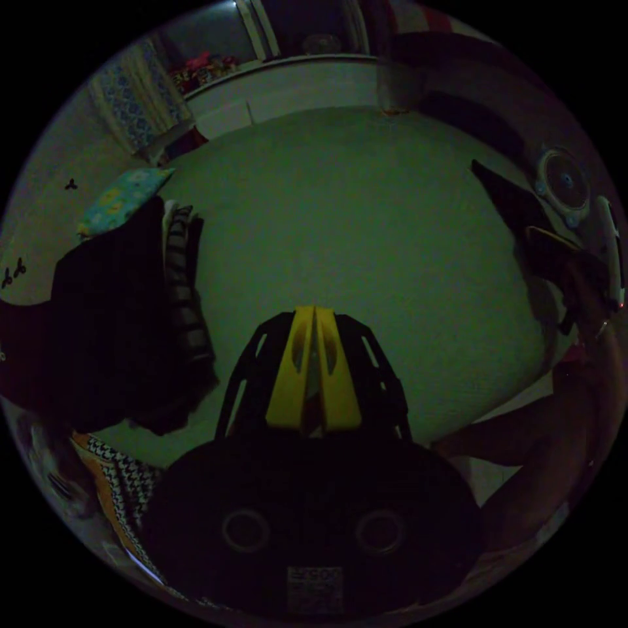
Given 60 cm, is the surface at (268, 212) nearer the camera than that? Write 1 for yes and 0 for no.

1

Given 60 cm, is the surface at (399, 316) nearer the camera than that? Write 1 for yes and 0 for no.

1

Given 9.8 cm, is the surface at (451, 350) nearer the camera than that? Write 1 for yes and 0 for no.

0

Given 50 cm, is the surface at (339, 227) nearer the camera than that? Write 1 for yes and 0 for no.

1

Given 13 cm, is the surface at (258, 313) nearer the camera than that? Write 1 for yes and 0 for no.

0

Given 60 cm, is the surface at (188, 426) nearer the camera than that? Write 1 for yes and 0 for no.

1

